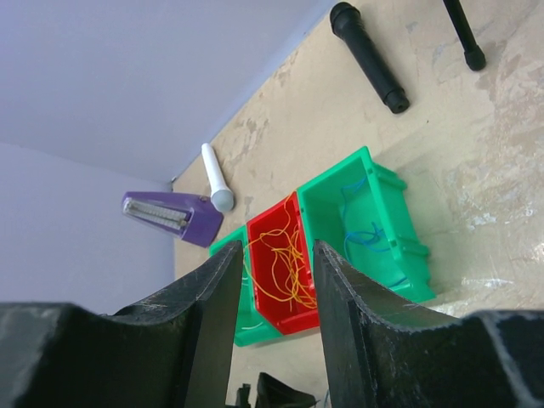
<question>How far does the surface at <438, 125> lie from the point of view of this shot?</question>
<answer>16.2 inches</answer>
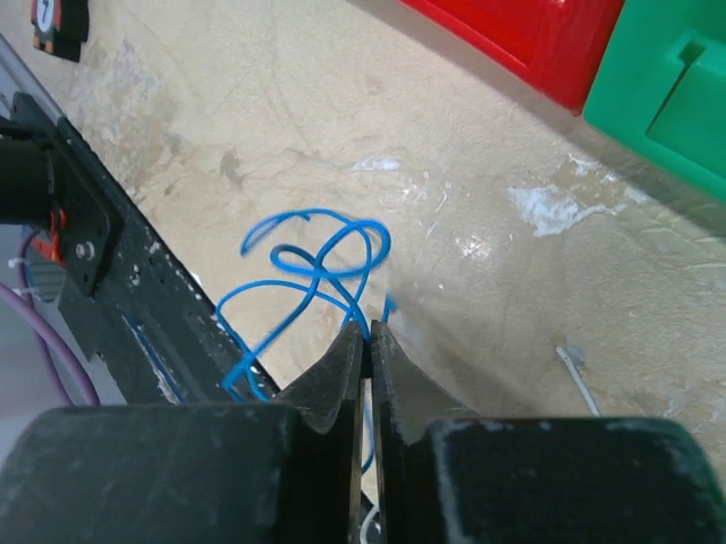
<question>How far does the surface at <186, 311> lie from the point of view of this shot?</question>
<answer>10.2 inches</answer>
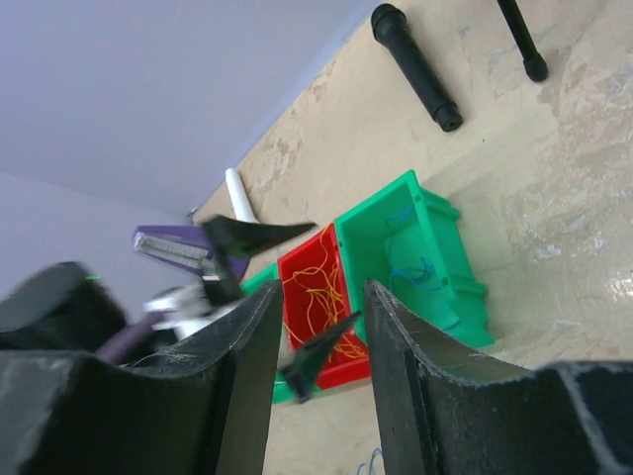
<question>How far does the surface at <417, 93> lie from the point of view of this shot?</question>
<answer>18.8 inches</answer>
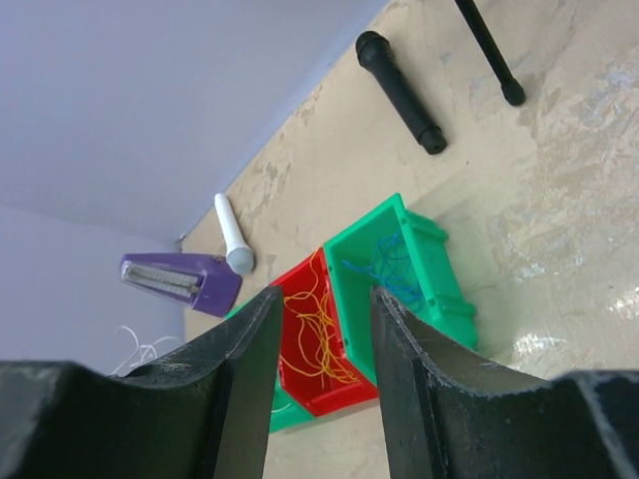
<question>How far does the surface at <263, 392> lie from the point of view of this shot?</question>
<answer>4.1 inches</answer>
